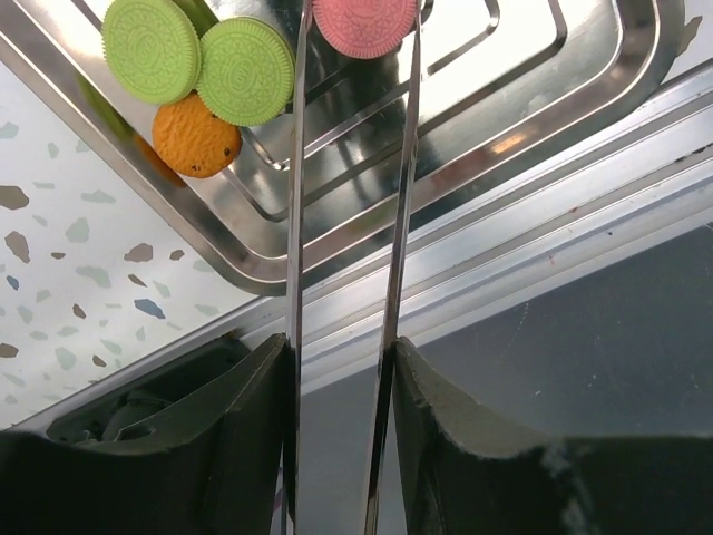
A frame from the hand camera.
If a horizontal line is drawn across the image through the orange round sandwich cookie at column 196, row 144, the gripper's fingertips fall below it.
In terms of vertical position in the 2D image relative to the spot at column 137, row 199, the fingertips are further down.
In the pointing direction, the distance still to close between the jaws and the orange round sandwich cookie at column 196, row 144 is 10.9 cm.
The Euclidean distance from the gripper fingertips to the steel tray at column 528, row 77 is 15.6 cm.
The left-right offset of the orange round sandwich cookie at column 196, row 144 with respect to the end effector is 7.4 cm left.
